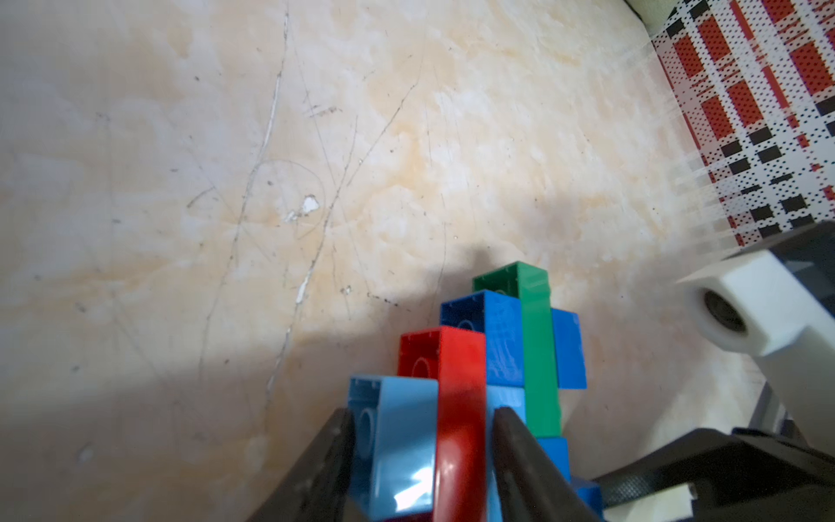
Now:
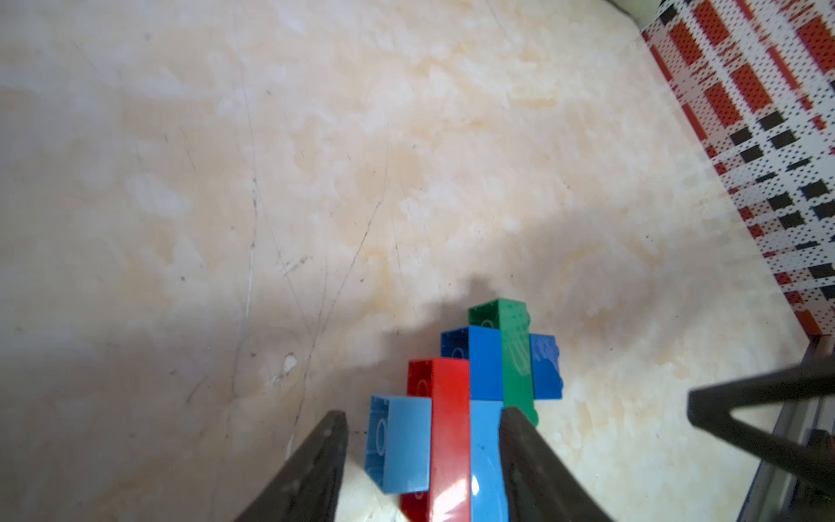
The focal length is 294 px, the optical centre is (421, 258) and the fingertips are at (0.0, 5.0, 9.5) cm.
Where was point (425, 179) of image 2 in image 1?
[459, 82]
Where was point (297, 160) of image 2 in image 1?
[333, 13]
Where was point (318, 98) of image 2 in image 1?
out of view
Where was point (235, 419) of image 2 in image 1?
[243, 243]
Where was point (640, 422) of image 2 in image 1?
[646, 371]
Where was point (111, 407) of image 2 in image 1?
[91, 181]
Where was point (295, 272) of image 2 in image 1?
[322, 118]
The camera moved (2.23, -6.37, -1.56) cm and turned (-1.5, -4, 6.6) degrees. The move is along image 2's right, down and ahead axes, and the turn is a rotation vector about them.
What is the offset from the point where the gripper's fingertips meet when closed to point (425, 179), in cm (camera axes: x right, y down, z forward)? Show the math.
Same point in image 1: (459, 82)
Lens distortion: small
With the camera's turn undone = (459, 82) rotated by (1.5, 4, -6.6) degrees = (459, 65)
Shift in y = 65 - 179 = -114 px
Pixels from centre = 65 - 258 = -193 px
Depth = (focal length * move down - pixels from centre * move ahead) / shift = (294 * (-6.37) - (-193) * (-1.56)) / (-114) = (-1872.78 - 301.08) / (-114) = -2173.86 / (-114) = 19.1 cm
Right of the camera ≈ 0.2 cm
Down from the camera ≈ -4.8 cm
Offset = (right, down, depth) - fingertips = (0.2, -4.8, 19.1) - (0.0, 5.0, 9.5) = (0.2, -9.8, 9.6) cm
Would closing now pinch that exact spot? no
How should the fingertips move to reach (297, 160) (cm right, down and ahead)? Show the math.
Same point in image 1: (333, 13)
Lens distortion: small
With the camera's turn undone = (333, 13) rotated by (1.5, 4, -6.6) degrees = (325, 16)
Shift in y = 16 - 160 = -144 px
Pixels from centre = 16 - 258 = -242 px
Depth = (focal length * move down - pixels from centre * move ahead) / shift = (294 * (-6.37) - (-242) * (-1.56)) / (-144) = (-1872.78 - 377.52) / (-144) = -2250.3 / (-144) = 15.6 cm
Right of the camera ≈ -6.6 cm
Down from the camera ≈ -4.9 cm
Offset = (right, down, depth) - fingertips = (-6.6, -4.9, 15.6) - (0.0, 5.0, 9.5) = (-6.6, -9.9, 6.1) cm
Would closing now pinch that exact spot? no
